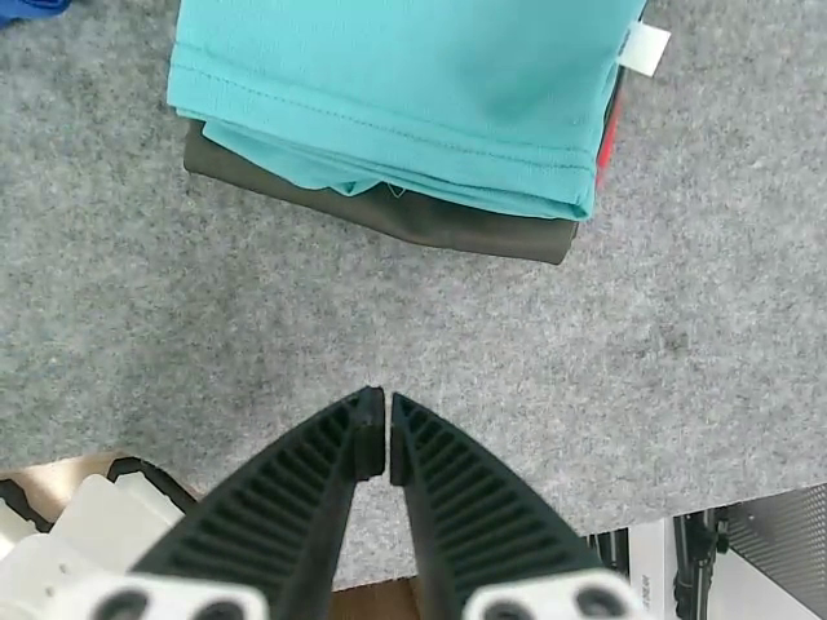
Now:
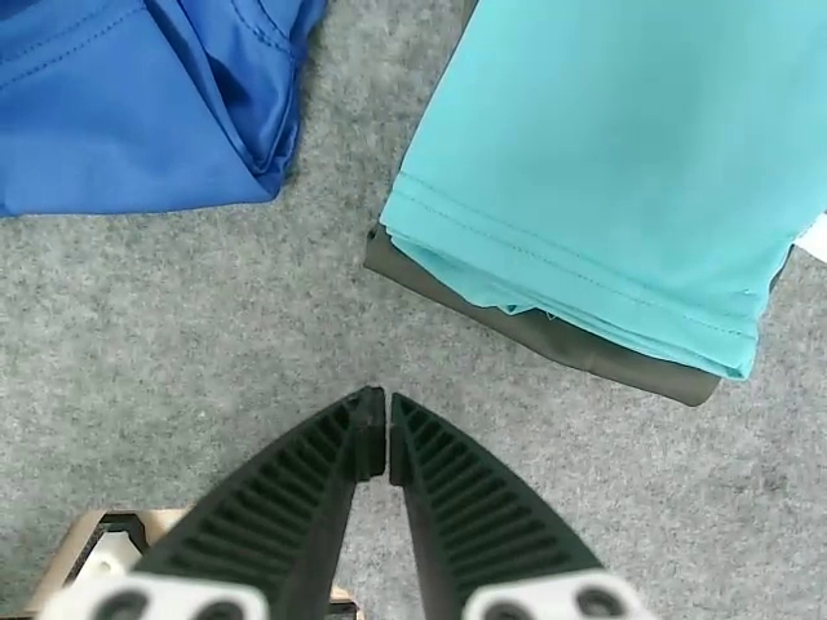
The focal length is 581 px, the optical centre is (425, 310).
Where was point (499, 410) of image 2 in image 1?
[375, 308]
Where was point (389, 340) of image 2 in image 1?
[241, 251]
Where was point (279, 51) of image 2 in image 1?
out of view
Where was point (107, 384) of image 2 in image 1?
out of view
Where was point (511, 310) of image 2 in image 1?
[349, 189]
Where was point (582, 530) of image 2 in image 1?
[489, 421]
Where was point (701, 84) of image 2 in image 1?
out of view
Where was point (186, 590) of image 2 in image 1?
on the gripper
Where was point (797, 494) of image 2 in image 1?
[700, 349]
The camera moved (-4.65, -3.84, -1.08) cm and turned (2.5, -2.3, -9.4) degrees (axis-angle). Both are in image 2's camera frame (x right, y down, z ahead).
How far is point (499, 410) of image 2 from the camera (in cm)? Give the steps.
In image 1: (375, 308)
Lens distortion: small
Corrected for the turn = (375, 308) rotated by (-2.5, 2.3, 9.4) degrees = (397, 327)
Parallax in x = 397 - 499 = -102 px
Pixels from centre = 397 - 425 = -28 px
Depth = (focal length * move right - pixels from centre * move ahead) / parallax = (581 * (-4.65) - (-28) * (-1.08)) / (-102) = (-2701.65 - 30.24) / (-102) = -2731.89 / (-102) = 26.8 cm
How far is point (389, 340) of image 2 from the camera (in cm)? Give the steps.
In image 1: (241, 251)
Lens distortion: small
Corrected for the turn = (241, 251) rotated by (-2.5, 2.3, 9.4) degrees = (277, 250)
Parallax in x = 277 - 389 = -112 px
Pixels from centre = 277 - 425 = -148 px
Depth = (focal length * move right - pixels from centre * move ahead) / parallax = (581 * (-4.65) - (-148) * (-1.08)) / (-112) = (-2701.65 - 159.84) / (-112) = -2861.49 / (-112) = 25.5 cm
